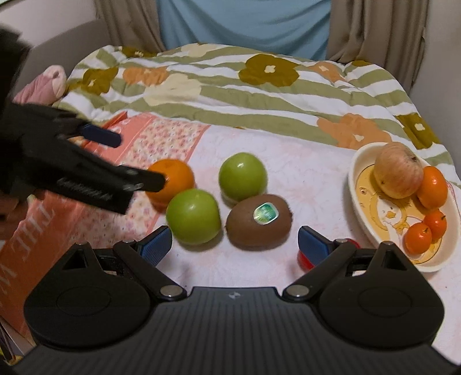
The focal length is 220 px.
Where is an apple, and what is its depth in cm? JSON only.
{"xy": [398, 171], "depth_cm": 19.3}
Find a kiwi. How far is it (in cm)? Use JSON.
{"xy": [258, 221], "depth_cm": 18.6}
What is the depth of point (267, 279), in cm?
18.4
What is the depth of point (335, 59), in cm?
100.8
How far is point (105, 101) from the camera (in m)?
0.77
